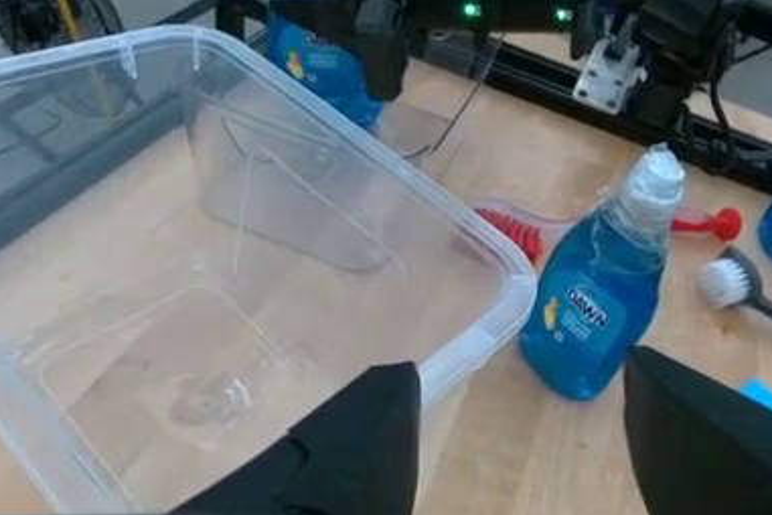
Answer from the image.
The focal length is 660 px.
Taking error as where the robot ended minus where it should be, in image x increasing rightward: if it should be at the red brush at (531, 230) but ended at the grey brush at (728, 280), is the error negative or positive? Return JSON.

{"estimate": "positive"}

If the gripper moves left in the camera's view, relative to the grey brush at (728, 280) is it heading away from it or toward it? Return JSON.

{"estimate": "away from it"}

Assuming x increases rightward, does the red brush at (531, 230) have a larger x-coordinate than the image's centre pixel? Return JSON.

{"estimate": "yes"}

